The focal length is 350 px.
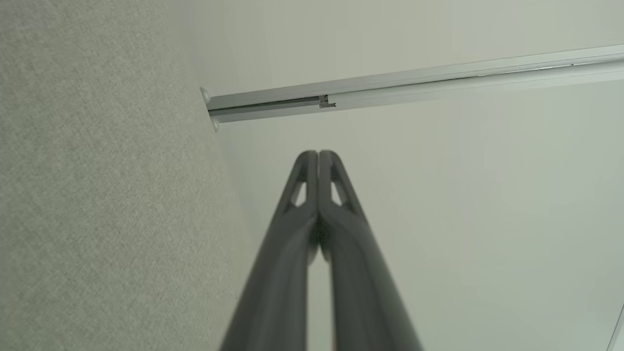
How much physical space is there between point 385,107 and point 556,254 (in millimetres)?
613

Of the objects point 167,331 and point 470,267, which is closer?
point 167,331

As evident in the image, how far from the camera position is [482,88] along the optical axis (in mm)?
676

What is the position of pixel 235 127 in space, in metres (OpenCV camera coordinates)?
(-0.176, -0.111, 0.789)

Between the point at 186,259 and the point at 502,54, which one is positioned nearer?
the point at 186,259

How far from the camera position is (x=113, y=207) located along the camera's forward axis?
0.742 ft

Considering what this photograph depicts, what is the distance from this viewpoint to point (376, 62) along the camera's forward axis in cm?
67.1

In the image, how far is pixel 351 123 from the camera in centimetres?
75.0

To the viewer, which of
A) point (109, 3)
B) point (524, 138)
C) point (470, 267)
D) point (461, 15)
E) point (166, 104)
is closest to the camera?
point (109, 3)

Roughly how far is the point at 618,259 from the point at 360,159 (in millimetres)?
735

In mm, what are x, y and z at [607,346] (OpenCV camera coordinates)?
(904, 527, 1043)

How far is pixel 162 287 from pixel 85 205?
9.3 cm

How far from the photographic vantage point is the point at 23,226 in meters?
0.169

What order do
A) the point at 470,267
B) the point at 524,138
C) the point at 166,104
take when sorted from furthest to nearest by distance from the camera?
the point at 470,267
the point at 524,138
the point at 166,104

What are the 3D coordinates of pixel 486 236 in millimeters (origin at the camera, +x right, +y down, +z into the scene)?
(440, 154, 873)

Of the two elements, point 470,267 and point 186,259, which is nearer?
point 186,259

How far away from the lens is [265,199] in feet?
2.881

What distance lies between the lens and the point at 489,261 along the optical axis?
0.915 metres

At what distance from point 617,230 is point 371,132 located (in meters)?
0.672

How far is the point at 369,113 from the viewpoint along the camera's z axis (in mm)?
733

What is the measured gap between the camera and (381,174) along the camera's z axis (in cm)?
81.0

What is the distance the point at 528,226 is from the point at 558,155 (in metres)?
0.201

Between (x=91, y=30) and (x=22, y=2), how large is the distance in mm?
48
